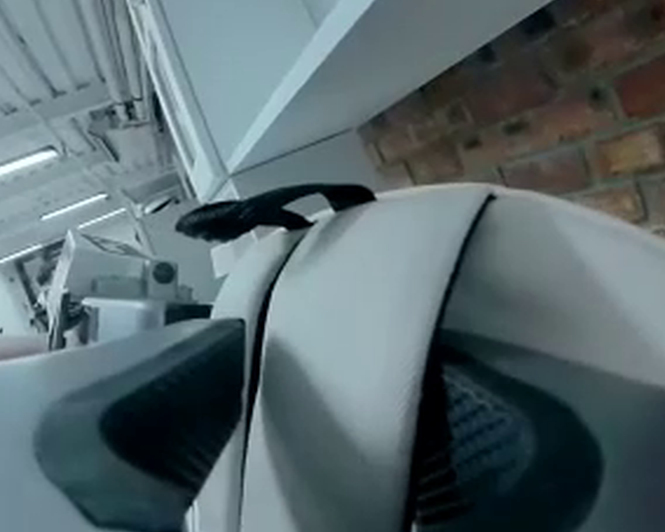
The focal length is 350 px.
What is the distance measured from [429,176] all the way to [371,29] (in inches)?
17.89

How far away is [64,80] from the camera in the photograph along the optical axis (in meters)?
2.301

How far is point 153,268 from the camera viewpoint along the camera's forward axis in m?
0.265

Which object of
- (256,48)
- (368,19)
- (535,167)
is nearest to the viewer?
(368,19)

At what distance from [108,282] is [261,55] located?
41.0cm

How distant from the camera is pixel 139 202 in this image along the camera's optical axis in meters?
3.179

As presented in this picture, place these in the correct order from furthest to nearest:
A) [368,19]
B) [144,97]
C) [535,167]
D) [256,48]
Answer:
[144,97] > [256,48] > [535,167] > [368,19]

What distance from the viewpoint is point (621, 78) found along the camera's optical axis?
0.263 metres

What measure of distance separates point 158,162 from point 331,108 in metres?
3.672

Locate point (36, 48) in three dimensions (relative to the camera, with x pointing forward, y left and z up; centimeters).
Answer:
(173.7, 217.8, 140.2)

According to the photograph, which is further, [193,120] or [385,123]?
[385,123]

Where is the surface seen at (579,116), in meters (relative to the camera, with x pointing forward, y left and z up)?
(0.323, -0.277, 0.147)

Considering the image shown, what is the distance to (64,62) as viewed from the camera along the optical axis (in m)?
2.061

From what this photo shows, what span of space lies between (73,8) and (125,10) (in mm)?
644

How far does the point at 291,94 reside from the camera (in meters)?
0.209

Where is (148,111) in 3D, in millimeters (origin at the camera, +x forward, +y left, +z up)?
(2824, 1734, 1351)

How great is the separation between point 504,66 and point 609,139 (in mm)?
150

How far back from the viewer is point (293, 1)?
0.481 metres

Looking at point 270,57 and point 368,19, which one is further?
point 270,57

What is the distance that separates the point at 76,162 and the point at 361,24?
12.995 feet

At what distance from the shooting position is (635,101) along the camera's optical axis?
0.266 metres

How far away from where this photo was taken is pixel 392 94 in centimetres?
39.6
